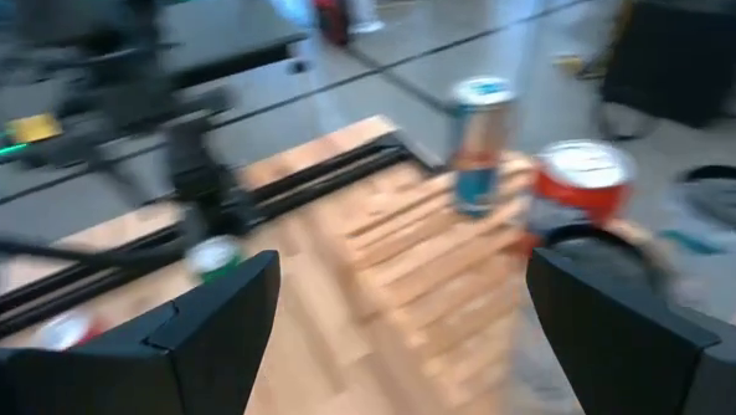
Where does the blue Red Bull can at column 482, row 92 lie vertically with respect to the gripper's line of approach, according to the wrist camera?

up: 1.7 cm

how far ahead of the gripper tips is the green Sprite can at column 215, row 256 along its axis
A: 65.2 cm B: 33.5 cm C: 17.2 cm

B

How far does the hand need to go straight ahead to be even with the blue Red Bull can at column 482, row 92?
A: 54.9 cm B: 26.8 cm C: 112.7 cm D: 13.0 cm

B

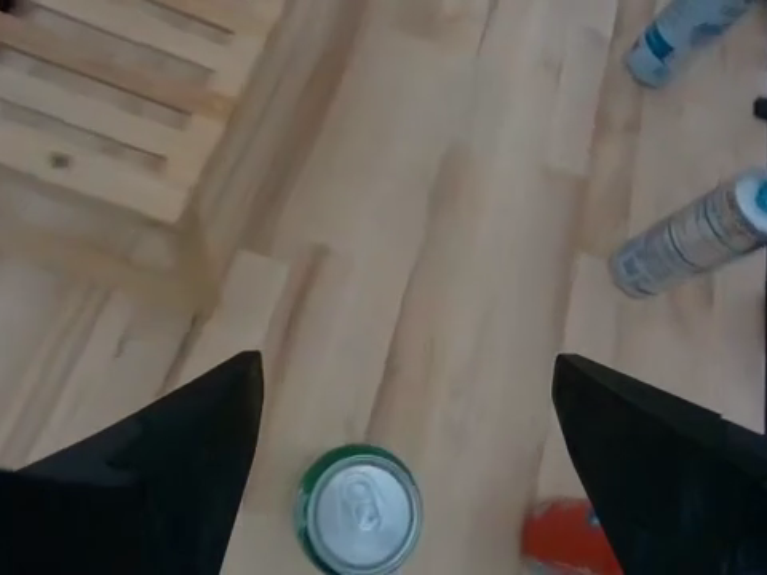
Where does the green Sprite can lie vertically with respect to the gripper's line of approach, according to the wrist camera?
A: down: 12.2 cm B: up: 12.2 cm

A

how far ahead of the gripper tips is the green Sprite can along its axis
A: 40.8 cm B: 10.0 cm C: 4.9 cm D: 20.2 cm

B

